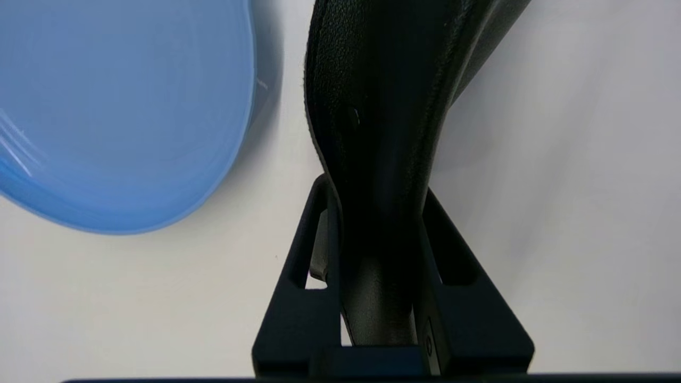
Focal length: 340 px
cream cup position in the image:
can't see any cream cup
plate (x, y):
(117, 117)
